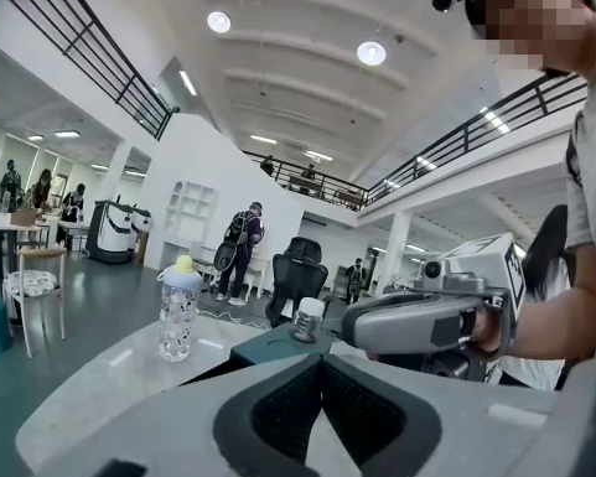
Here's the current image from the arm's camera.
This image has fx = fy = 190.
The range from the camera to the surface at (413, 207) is 3067 mm.
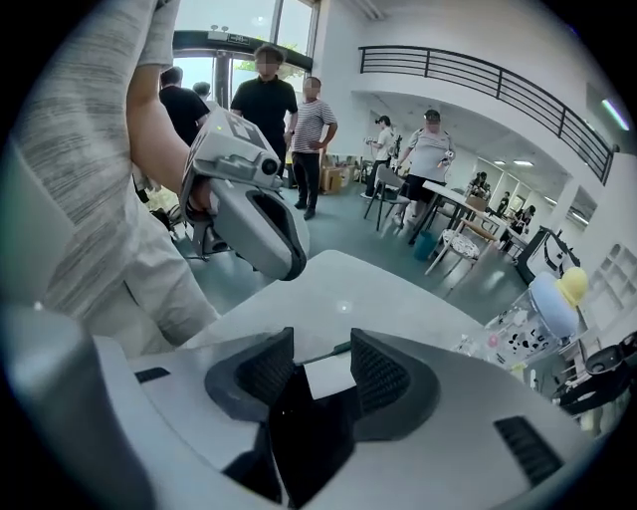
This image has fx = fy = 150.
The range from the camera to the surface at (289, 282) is 317 mm.
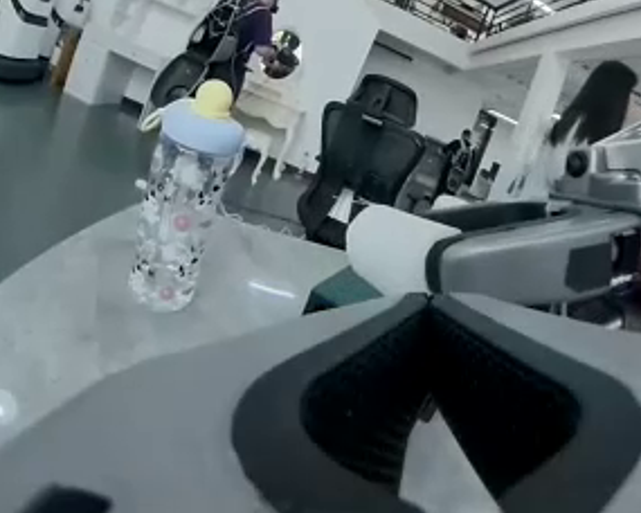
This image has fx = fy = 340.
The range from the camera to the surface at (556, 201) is 179 mm.
